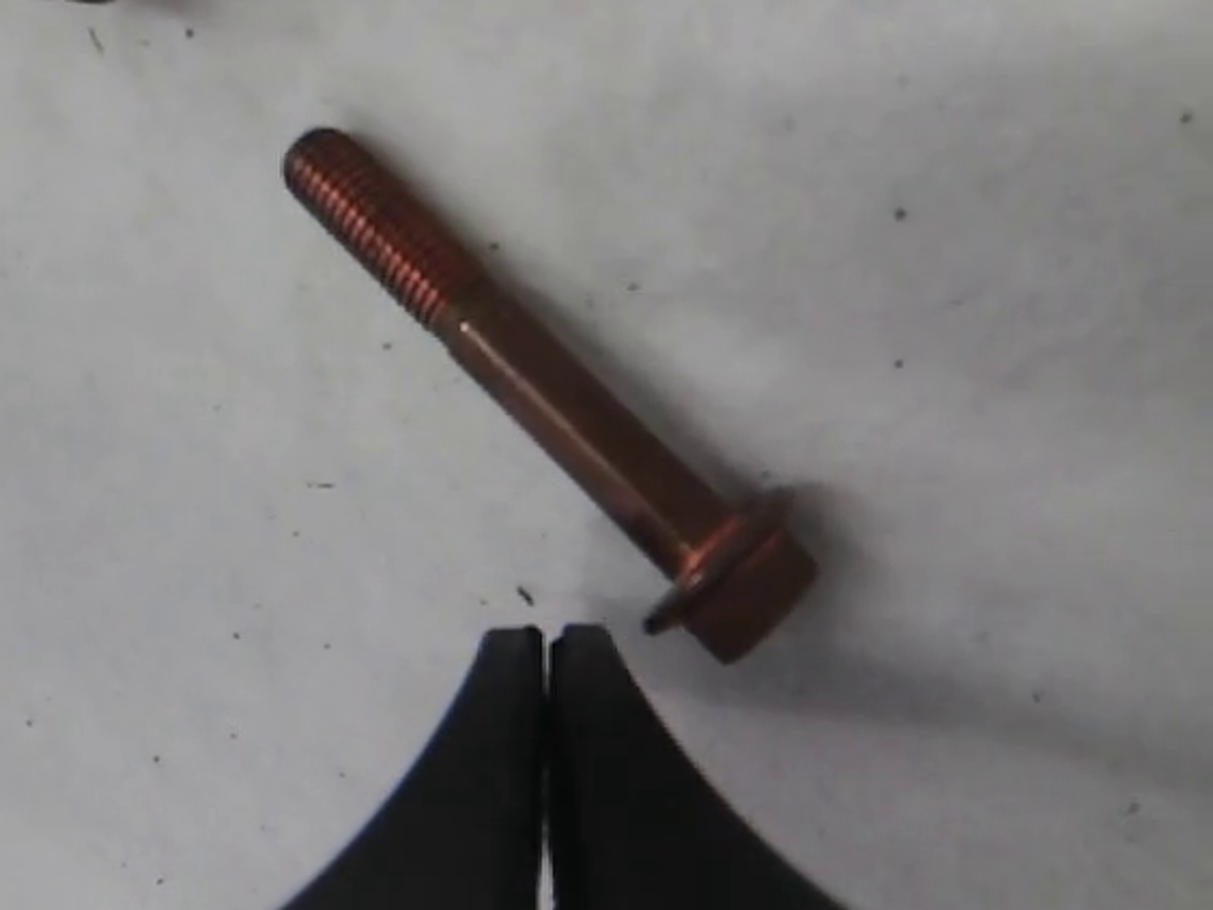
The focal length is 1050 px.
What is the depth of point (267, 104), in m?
0.126
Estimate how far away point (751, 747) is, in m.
0.125
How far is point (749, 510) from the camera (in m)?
0.108
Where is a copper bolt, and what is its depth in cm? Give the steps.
Location: (547, 396)
Opposite edges: (384, 158), (770, 632)
Size in the image = √((770 - 384)² + (632 - 158)²) = 611 px
Actual size ≈ 6.7 cm
Distance from the camera = focal length × actual size / size in the image = 1050 × 6.7 / 611 = 11.5 cm
